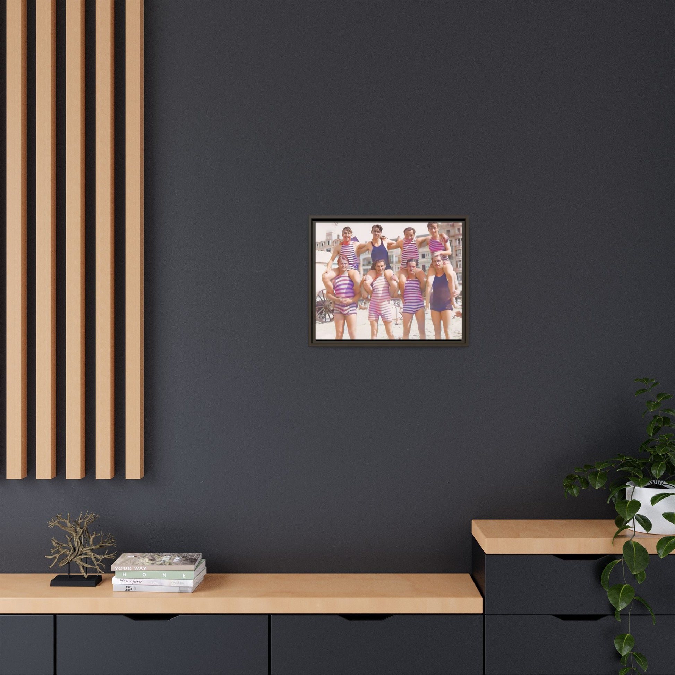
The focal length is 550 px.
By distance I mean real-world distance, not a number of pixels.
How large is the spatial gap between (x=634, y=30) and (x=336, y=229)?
4.55 ft

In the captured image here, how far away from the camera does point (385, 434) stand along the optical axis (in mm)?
2113

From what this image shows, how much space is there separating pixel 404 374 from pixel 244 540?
886 mm

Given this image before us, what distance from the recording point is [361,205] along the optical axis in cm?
212

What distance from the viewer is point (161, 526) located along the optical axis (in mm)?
2109

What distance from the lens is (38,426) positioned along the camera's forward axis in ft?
6.70

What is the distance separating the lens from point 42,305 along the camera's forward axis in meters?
2.05

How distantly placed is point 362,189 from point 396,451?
1.02 meters

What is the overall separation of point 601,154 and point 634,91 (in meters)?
0.28

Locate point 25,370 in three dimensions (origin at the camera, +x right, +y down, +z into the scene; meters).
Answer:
(-1.18, 0.12, 2.07)

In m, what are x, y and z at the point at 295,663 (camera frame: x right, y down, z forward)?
(-0.14, 1.09, 1.83)

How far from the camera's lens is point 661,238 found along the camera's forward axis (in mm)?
2127

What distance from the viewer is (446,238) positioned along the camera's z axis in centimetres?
211

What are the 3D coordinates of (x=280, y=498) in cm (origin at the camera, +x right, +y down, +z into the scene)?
(-22, 62, 211)

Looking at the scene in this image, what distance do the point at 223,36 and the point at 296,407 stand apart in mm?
1462

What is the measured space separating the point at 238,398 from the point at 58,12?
1.64 m

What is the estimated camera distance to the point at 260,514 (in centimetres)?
211

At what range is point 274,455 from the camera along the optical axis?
6.93ft
